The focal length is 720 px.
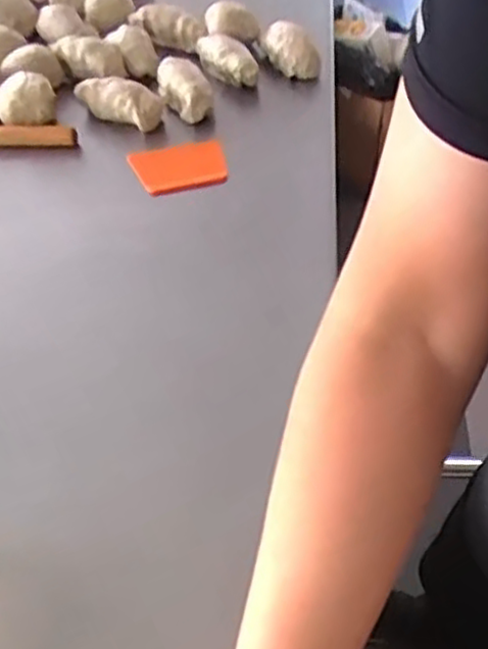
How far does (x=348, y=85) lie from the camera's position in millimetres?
2171

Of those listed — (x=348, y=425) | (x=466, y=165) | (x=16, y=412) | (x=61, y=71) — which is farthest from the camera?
(x=61, y=71)

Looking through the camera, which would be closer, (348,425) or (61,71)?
(348,425)

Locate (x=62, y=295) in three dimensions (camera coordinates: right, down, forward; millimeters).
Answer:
(-217, -32, 915)

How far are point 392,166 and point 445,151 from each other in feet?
0.12

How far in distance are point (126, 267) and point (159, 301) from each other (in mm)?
59

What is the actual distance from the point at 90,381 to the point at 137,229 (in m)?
0.21

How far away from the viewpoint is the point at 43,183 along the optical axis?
103.9 cm

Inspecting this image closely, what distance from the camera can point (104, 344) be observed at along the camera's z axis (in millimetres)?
902

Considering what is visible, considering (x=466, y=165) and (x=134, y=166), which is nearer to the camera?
(x=466, y=165)

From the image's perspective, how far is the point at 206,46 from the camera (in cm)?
121.9

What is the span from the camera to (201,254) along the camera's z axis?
96.8cm

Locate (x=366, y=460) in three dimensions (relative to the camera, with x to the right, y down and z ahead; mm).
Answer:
(64, 72, 367)

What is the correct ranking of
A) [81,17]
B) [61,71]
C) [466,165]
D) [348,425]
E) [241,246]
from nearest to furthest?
[466,165] < [348,425] < [241,246] < [61,71] < [81,17]

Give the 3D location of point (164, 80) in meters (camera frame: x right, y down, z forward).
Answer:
(-0.115, -0.367, 1.157)

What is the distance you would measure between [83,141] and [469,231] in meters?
0.90

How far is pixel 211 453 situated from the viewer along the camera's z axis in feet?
2.49

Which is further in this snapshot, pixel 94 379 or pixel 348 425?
pixel 94 379

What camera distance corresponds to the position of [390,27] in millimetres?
2254

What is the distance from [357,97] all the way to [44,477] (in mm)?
1714

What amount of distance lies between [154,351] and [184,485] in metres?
0.22

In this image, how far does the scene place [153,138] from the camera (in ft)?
3.70

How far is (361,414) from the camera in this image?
1.188ft
